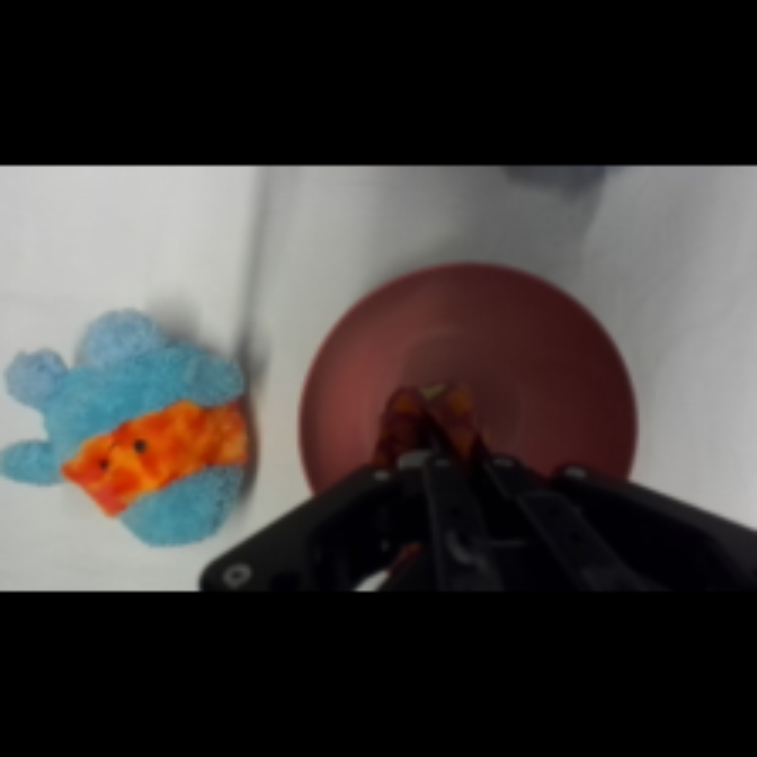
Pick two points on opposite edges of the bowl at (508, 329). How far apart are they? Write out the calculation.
Actual span ≈ 16.7 cm
Edges: (306, 381), (623, 367)
Span in the image = √((623 - 306)² + (381 - 367)²) = 317 px
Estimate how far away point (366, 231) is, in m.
0.269
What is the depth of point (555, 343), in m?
0.234
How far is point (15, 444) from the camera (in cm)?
24.8
